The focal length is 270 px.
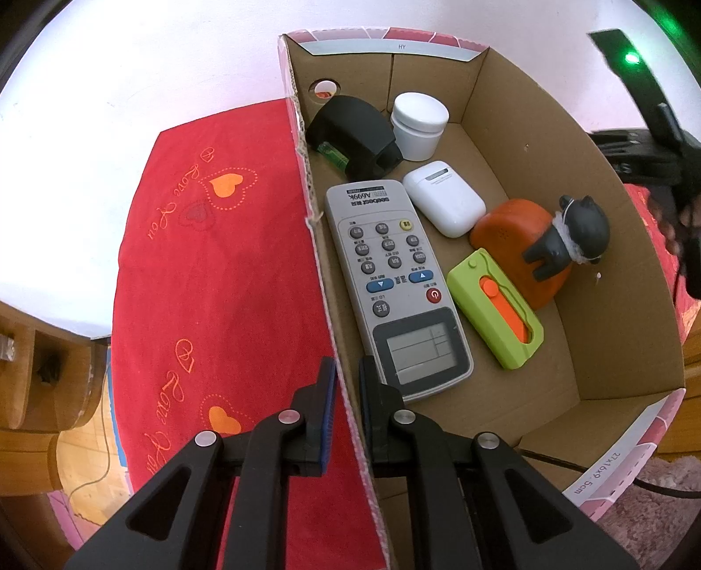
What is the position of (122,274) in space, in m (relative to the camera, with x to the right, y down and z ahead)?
(-0.214, -0.010, 0.187)

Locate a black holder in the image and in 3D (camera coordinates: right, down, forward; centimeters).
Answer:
(355, 130), at (0.4, -13.4, 20.7)

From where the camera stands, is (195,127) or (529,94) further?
(195,127)

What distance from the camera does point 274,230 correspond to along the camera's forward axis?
21.3cm

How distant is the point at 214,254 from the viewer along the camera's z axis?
202 millimetres

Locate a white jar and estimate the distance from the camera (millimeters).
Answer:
(419, 119), 202 millimeters

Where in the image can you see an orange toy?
[522, 245]

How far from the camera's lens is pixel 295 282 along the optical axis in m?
0.20

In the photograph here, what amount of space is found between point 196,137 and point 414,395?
0.34 m

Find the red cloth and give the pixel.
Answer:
(210, 280)

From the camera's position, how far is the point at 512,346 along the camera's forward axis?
174mm

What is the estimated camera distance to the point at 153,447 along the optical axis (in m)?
0.14

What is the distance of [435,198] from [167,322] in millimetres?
239

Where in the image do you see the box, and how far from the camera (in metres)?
[519,126], 0.191 metres

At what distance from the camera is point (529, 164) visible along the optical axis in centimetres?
19.9

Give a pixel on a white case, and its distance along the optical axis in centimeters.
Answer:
(444, 196), 20.2 centimeters

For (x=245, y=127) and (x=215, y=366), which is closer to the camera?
(x=215, y=366)

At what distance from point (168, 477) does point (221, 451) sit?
0.02m

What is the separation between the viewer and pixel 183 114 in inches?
10.27

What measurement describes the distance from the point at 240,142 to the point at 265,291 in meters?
0.17

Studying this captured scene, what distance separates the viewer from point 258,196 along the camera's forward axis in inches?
8.81

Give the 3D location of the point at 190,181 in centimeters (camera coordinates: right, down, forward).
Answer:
(-16.1, -10.4, 22.4)
